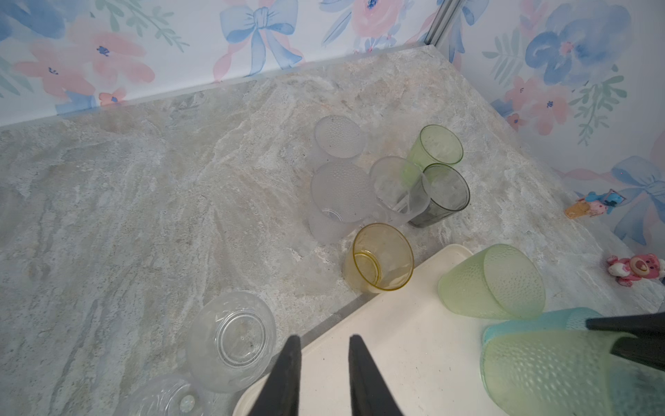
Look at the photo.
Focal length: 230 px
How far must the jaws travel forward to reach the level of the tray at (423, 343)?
14.0 centimetres.
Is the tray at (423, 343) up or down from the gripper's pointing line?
Down.
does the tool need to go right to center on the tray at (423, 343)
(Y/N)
Y.
